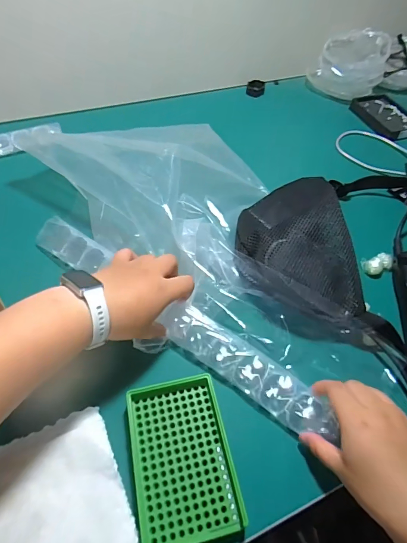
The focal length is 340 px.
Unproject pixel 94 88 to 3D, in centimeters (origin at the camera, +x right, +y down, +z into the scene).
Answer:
(-25.5, -42.7, 80.4)

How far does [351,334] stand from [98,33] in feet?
2.58

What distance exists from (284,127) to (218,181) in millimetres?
241

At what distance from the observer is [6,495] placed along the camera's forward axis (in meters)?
0.31

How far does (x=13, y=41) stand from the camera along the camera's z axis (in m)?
0.64

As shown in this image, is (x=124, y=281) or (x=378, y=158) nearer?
(x=124, y=281)

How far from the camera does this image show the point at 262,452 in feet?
1.20

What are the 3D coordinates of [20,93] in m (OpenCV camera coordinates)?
(-0.371, -0.360, 0.697)

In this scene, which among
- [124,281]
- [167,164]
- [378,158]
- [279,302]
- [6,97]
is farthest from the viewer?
[6,97]

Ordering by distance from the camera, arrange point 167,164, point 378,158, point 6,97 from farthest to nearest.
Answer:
point 6,97
point 378,158
point 167,164

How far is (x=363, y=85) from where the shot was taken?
681 mm

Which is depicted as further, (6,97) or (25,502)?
(6,97)

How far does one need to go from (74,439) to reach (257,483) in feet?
0.63

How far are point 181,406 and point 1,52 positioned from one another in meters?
0.70

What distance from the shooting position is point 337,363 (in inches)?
15.09

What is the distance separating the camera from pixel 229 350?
0.39 m

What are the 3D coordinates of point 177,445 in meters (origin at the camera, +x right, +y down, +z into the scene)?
(-0.025, 0.168, 0.332)

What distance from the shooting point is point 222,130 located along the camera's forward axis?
73.1 cm

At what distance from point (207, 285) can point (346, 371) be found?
185mm

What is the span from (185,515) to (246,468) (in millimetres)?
90

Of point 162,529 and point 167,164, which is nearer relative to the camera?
point 162,529

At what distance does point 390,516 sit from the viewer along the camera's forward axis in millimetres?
260

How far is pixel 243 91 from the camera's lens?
0.73 m
